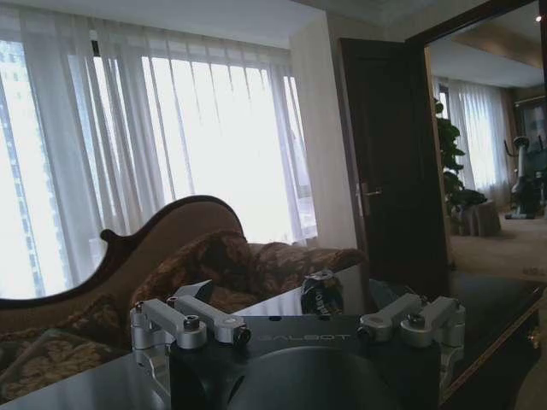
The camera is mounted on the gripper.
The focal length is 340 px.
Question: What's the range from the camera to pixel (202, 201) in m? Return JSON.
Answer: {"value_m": 2.05}

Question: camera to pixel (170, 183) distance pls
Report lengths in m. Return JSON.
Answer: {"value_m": 2.57}

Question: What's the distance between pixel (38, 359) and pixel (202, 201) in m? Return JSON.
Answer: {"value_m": 1.10}

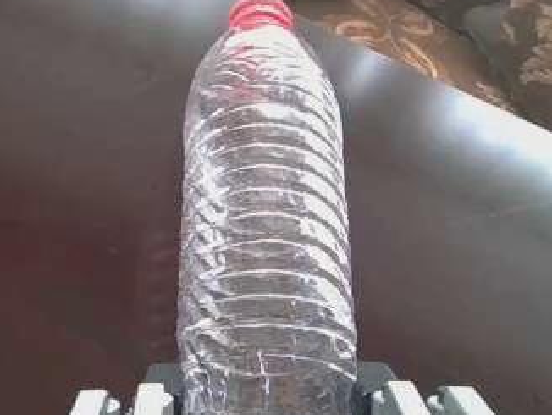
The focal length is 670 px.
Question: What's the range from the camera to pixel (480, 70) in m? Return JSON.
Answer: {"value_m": 1.26}

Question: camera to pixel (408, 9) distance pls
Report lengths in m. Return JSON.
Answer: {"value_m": 1.31}

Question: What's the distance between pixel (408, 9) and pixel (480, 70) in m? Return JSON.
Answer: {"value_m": 0.18}

